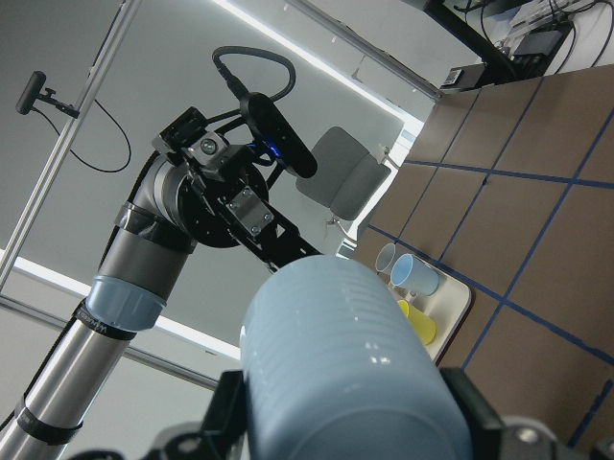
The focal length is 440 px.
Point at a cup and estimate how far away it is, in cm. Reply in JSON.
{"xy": [410, 273], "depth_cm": 95.6}
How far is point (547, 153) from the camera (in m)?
0.863
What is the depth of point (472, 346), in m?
0.808
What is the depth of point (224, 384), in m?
0.141
